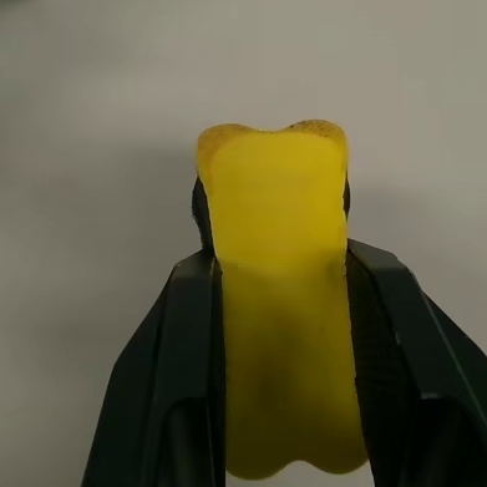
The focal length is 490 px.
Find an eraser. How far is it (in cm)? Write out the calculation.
Position in the image: (282, 293)
Edges: (270, 131), (292, 461)
Size in the image = √((292 - 270)² + (461 - 131)²) = 331 px
Real size ≈ 6.2 cm
Distance from the camera = focal length · real size / size in the image = 490 · 6.2 / 331 = 9.2 cm
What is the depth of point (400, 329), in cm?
6.9
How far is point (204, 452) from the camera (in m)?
0.065
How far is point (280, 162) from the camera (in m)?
0.098
